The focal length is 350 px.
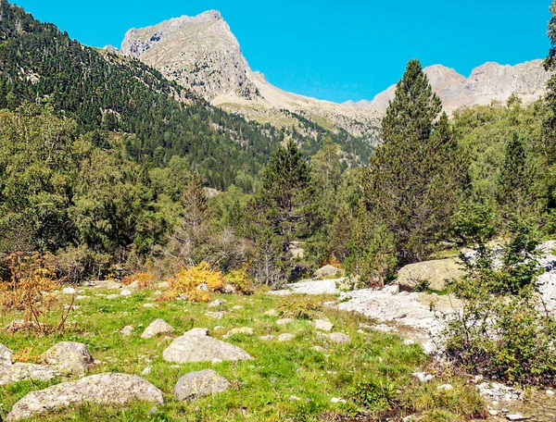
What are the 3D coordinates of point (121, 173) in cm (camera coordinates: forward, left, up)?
(4831, 2162, 520)

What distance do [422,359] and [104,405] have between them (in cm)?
912

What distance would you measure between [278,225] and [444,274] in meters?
22.0

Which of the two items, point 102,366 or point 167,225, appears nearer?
point 102,366

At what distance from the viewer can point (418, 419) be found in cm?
755

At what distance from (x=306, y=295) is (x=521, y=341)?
1746cm

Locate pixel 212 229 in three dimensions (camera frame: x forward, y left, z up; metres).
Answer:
(43.97, 8.23, -2.39)

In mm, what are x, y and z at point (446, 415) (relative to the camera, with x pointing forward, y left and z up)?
(7520, -3624, -4423)

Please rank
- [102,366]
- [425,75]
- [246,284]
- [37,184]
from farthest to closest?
1. [425,75]
2. [37,184]
3. [246,284]
4. [102,366]

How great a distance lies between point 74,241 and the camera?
38531 millimetres

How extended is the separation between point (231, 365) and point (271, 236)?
2603 centimetres

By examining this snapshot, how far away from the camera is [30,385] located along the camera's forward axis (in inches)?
310

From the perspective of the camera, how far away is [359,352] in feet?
38.2

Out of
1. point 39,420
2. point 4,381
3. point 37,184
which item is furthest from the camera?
point 37,184

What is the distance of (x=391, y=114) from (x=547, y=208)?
19261mm

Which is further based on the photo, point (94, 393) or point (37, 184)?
point (37, 184)

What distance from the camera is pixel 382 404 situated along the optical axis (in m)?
8.18

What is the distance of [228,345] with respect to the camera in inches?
428

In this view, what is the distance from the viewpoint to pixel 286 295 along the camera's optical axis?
89.0 ft

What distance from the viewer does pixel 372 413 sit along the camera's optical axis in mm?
7957

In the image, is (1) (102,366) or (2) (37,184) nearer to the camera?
(1) (102,366)

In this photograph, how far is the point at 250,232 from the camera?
4025 cm

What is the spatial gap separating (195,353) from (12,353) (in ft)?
15.5
